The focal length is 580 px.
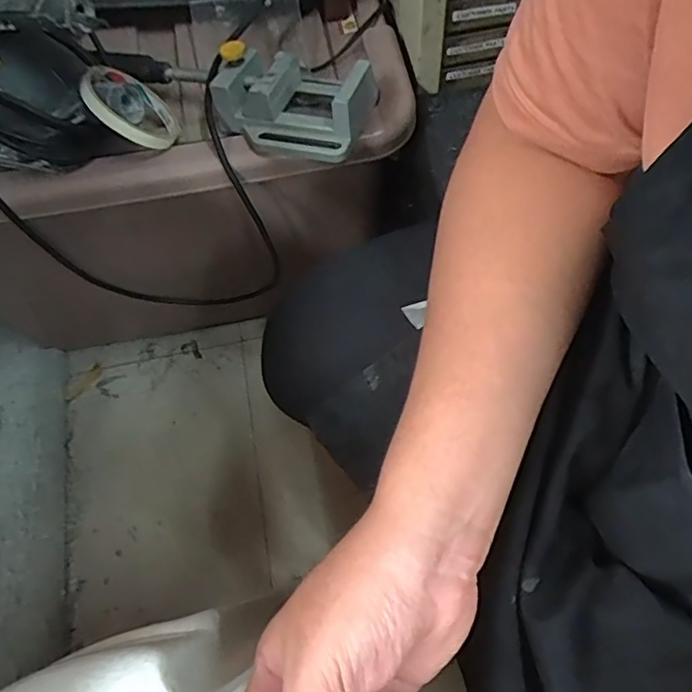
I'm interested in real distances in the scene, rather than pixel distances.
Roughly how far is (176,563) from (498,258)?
2.080 feet

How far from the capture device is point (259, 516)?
794mm

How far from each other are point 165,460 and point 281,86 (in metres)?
0.533

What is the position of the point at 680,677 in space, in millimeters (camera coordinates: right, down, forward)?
(203, 200, 344)

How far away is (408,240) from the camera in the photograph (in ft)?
1.488

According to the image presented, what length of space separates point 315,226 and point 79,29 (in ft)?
0.977

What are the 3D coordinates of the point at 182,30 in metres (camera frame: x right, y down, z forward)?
(-0.178, -0.343, 0.639)

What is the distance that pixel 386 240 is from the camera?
466 mm

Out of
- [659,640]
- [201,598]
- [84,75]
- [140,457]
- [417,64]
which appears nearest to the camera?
[659,640]

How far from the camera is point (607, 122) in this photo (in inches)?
11.56

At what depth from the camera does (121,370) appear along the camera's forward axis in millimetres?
885

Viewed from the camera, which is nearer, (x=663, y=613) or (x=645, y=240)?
(x=645, y=240)

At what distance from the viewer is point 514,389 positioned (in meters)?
0.300

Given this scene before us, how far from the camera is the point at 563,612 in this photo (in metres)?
0.359

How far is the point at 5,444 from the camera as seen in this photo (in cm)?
82.6

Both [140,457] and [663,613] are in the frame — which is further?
[140,457]

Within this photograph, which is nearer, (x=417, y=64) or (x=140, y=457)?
(x=417, y=64)

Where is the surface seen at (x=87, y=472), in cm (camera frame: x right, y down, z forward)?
(-35.8, 17.6, 81.3)

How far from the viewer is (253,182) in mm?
563

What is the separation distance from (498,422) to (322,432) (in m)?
0.148

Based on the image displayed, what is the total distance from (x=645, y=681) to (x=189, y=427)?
65.1cm

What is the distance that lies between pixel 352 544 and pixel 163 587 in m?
0.575

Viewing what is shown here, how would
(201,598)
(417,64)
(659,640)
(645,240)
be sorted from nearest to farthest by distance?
(645,240) < (659,640) < (417,64) < (201,598)
